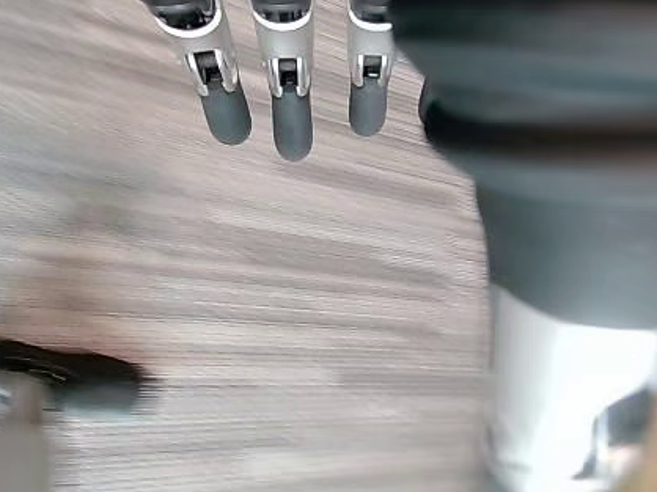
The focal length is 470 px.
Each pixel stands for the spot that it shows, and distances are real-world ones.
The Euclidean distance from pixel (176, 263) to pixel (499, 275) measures 0.53 metres.
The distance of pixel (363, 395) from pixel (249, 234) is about 0.29 metres.
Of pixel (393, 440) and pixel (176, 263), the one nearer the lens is pixel (176, 263).
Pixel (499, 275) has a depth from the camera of 0.08 metres.
